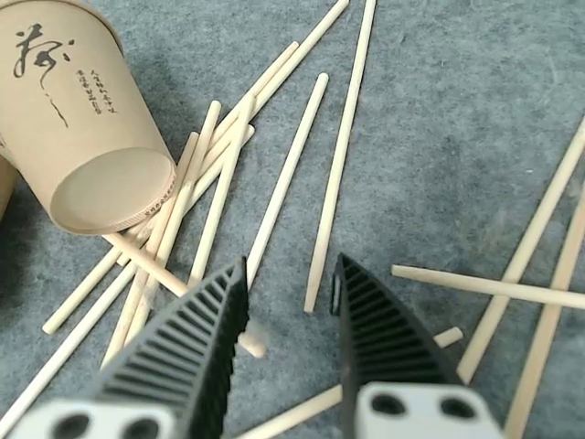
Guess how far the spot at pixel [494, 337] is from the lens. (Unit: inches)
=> 6.4 inches
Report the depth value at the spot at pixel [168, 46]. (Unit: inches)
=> 9.7 inches
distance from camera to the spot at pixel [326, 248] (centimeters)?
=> 18.6 centimeters
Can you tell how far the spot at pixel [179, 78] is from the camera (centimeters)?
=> 23.7 centimeters
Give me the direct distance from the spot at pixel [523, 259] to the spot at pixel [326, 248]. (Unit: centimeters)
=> 8.1 centimeters
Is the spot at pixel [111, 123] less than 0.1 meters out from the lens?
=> nope
